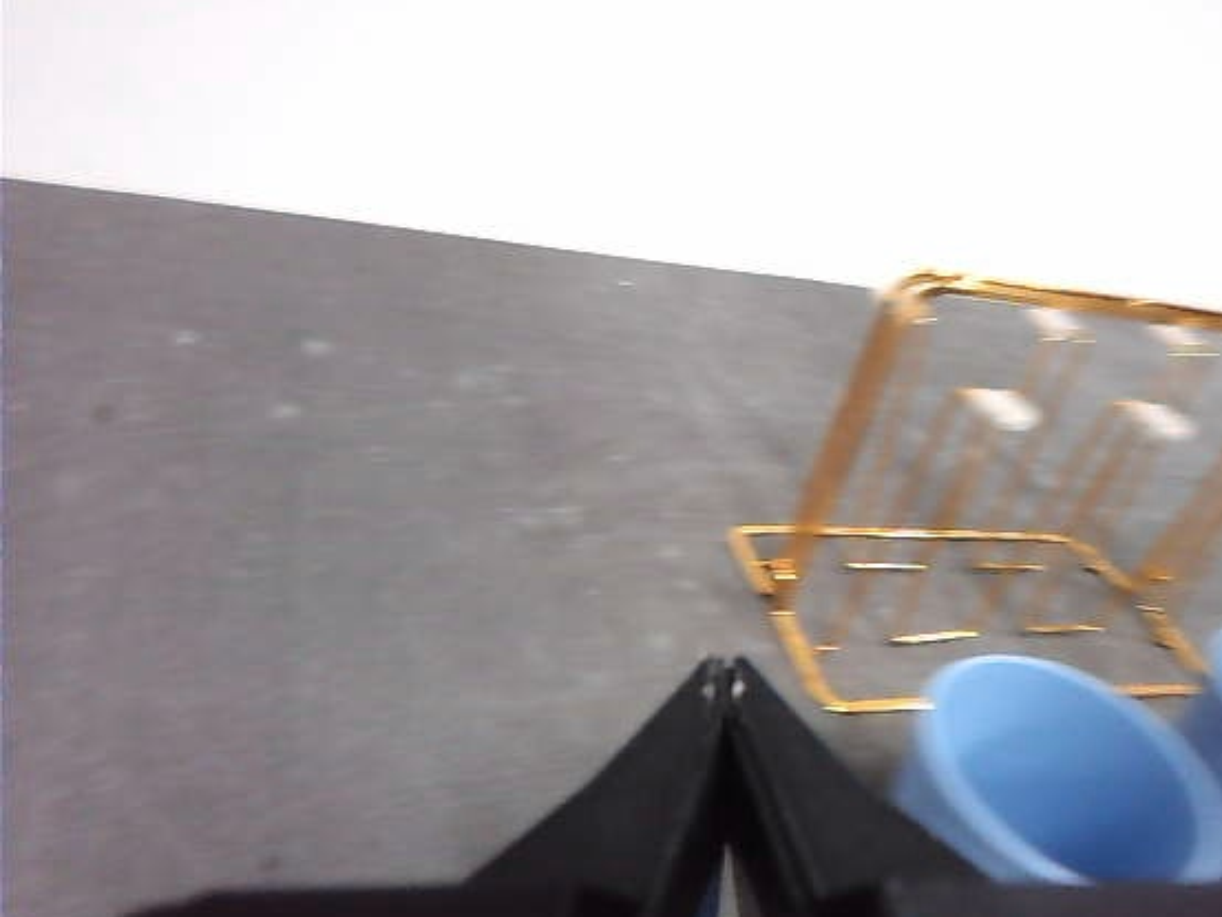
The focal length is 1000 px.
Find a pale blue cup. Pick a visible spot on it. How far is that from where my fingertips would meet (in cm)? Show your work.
Where the fingertips would meet: at (722, 692), depth ≈ 13.3 cm
Pale blue cup: at (1044, 774), depth ≈ 32.0 cm
Forward = object depth − fingertip depth = 32.0 − 13.3 = 18.7 cm
Right of the fingertips ≈ 10.2 cm
Down from the fingertips ≈ 6.4 cm
Total distance = √(forward² + right² + down²) = √(18.7² + 10.2² + 6.4²) = 22.2 cm
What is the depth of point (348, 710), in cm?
35.7
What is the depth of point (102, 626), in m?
0.359
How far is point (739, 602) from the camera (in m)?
0.469
